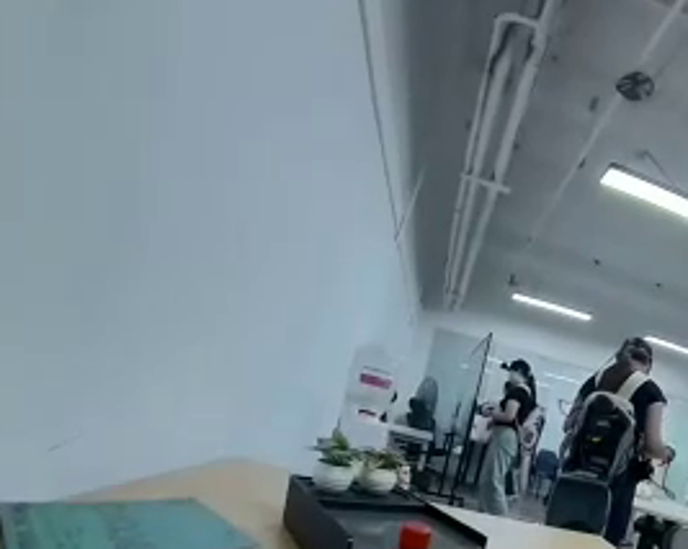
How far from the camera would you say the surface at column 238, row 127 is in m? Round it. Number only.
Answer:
0.9
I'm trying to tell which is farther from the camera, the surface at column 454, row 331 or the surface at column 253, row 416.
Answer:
surface at column 454, row 331
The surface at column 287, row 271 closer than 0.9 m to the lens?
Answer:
No
